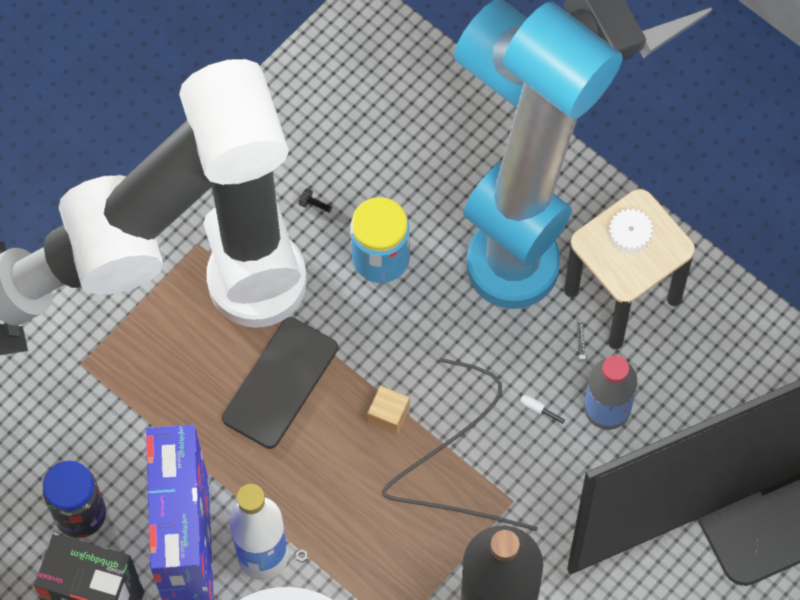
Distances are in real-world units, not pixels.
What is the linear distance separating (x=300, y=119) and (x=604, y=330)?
0.476 m

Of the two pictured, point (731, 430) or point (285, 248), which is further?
point (285, 248)

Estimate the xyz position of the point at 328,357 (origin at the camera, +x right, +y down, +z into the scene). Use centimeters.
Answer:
(-8.7, 7.0, 305.5)

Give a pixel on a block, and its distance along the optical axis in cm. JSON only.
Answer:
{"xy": [388, 410], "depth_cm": 299.6}

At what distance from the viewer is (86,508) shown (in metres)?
2.891

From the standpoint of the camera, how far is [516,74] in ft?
8.828

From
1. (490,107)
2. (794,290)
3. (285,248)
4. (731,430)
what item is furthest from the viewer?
(794,290)

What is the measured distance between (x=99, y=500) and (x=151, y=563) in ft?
0.624

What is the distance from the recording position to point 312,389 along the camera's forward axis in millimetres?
3042

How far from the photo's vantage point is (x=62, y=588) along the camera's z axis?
2.795m

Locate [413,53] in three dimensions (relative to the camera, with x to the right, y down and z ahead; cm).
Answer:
(1.7, -31.7, 322.0)

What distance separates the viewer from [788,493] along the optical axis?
298.3 centimetres

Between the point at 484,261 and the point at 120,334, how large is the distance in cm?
45.6

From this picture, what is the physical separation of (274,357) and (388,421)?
17.1 cm

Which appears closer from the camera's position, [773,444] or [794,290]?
[773,444]

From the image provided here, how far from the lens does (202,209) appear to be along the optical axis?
314.0cm

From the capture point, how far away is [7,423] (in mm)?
3035

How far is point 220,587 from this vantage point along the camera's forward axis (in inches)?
116.37
